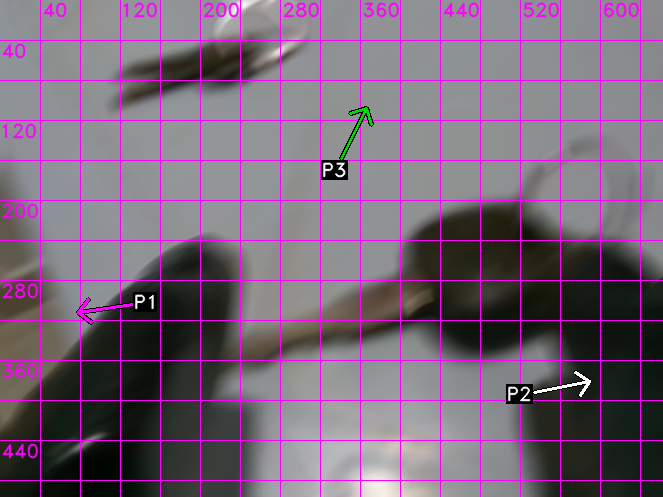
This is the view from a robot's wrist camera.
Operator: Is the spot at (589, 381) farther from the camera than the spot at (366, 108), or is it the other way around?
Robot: the spot at (366, 108)
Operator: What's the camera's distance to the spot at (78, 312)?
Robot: about 14.1 centimeters
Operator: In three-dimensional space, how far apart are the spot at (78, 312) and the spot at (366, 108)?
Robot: about 10.2 centimeters
